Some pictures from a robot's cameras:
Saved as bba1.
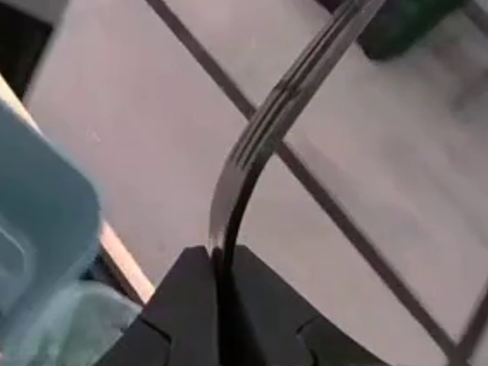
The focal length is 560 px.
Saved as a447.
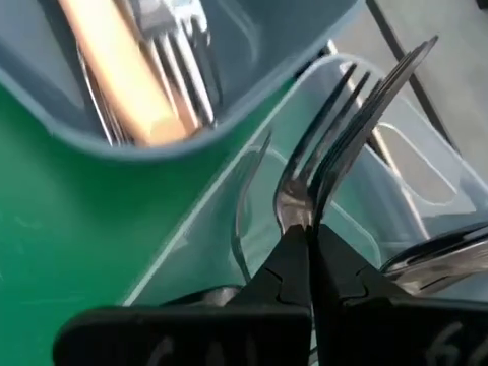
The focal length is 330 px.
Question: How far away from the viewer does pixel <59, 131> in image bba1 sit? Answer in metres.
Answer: 1.43

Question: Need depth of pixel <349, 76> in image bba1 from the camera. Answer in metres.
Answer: 2.43

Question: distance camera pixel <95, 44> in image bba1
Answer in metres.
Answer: 1.67

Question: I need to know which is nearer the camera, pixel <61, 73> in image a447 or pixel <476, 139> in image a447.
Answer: pixel <61, 73> in image a447

